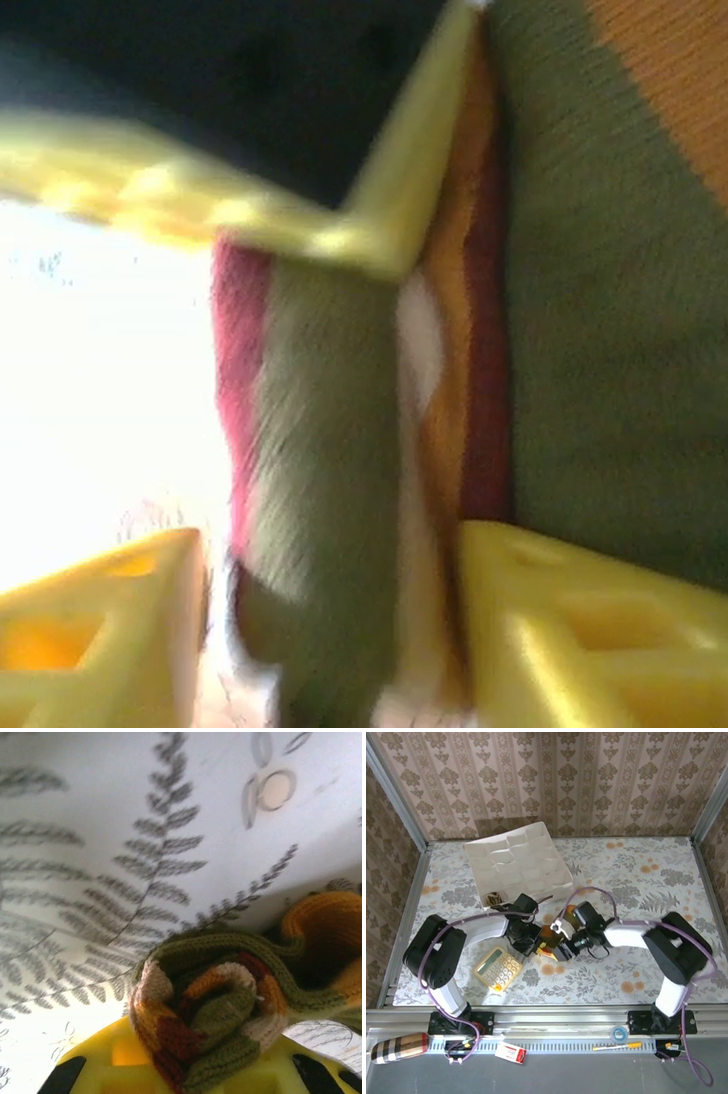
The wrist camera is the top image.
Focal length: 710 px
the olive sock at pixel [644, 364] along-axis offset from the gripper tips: 0.8 centimetres.
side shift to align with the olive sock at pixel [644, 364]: 4.0 centimetres to the right.
